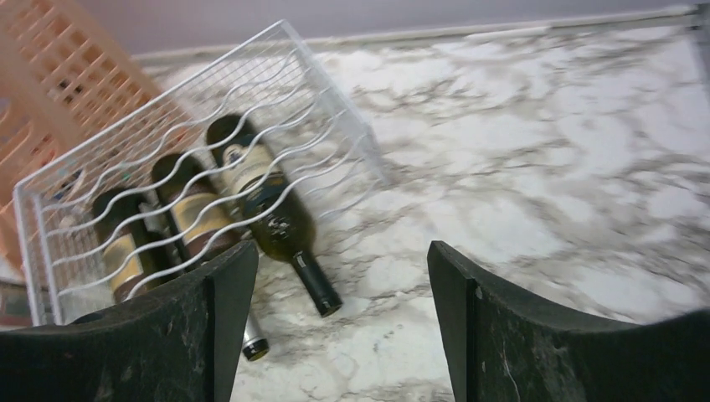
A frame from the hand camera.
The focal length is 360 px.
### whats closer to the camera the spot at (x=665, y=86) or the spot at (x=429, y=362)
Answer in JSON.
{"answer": "spot at (x=429, y=362)"}

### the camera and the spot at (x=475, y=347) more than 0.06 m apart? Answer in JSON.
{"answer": true}

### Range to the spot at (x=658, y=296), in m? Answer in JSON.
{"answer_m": 0.375}

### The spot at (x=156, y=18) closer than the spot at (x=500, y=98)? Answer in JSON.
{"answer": false}

